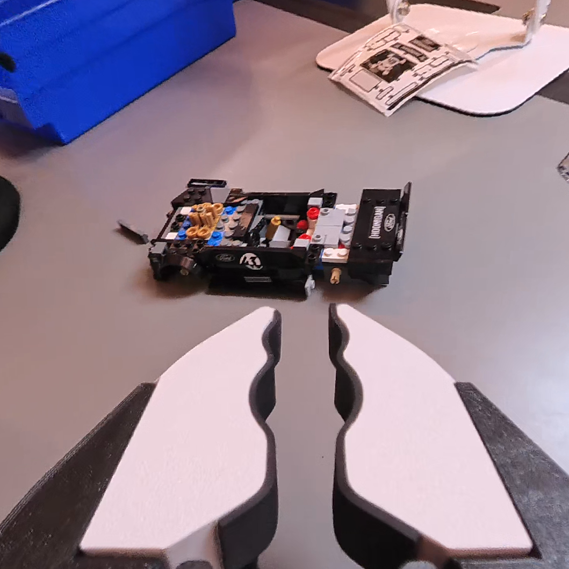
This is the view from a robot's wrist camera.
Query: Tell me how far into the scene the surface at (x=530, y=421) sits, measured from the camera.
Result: 18.2 cm
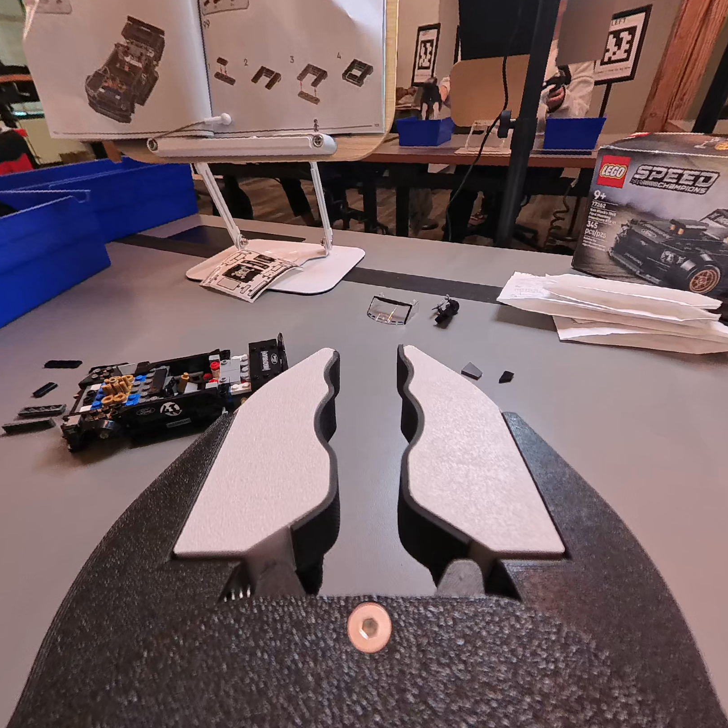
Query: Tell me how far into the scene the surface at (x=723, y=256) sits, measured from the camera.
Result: 34.1 cm
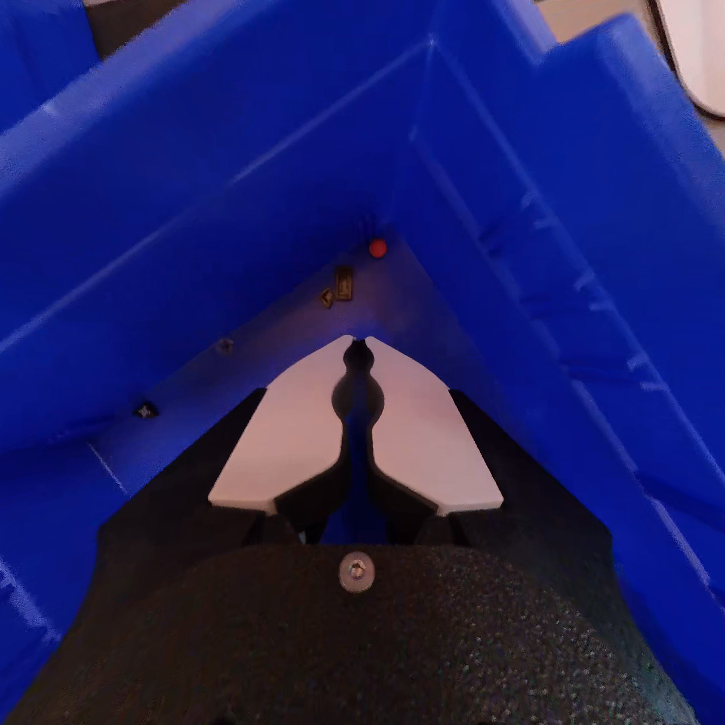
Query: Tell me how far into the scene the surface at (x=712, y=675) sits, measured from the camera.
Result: 12.8 cm
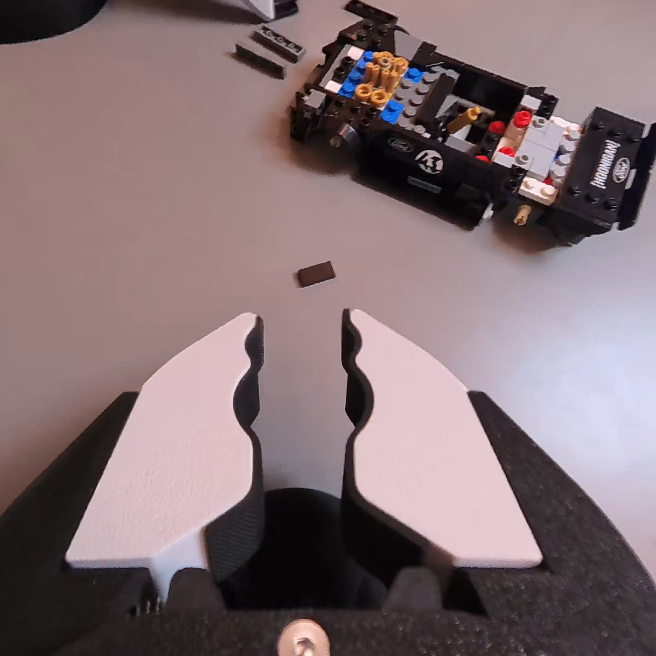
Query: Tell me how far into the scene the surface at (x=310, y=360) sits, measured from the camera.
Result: 18.9 cm
